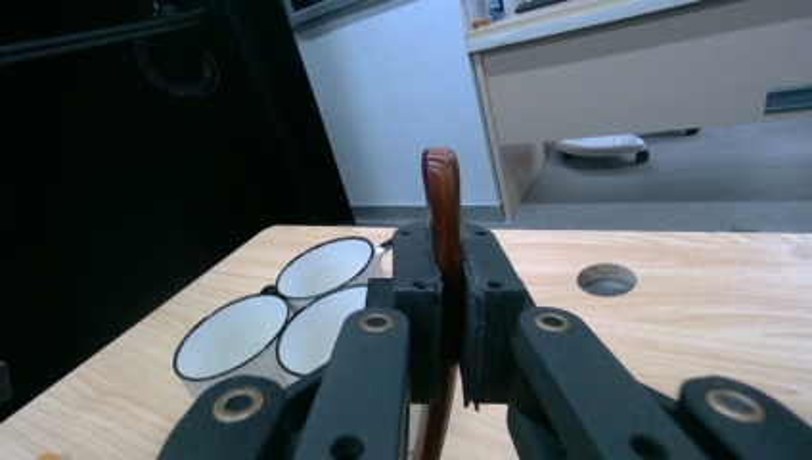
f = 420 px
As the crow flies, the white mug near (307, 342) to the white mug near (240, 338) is 3.1 inches.
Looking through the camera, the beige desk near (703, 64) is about 44.1 inches away.
